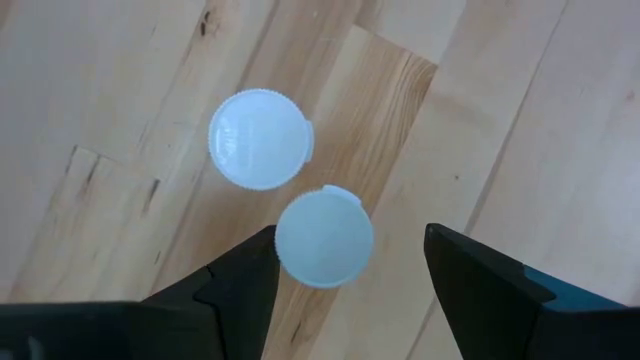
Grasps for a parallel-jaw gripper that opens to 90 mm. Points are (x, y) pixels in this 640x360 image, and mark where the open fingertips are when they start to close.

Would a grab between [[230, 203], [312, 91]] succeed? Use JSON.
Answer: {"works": true}

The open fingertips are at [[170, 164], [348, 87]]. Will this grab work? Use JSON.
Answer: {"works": true}

